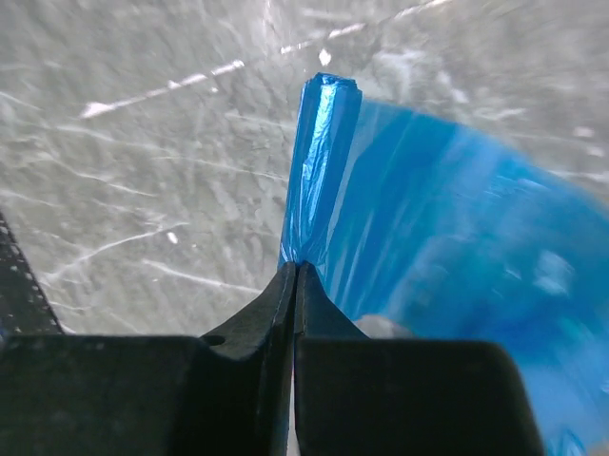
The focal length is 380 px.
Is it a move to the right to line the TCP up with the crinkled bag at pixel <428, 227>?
Yes

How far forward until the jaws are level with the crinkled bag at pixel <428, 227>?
Estimated 4.4 centimetres.

